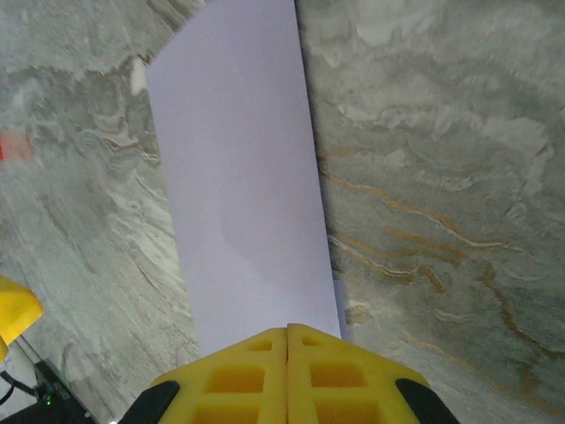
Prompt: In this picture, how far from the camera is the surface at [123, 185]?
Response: 20.7 centimeters

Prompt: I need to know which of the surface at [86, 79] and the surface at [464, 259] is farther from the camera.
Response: the surface at [86, 79]

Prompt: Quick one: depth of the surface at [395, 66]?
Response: 9.0 centimeters

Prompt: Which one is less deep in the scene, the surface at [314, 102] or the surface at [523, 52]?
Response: the surface at [523, 52]

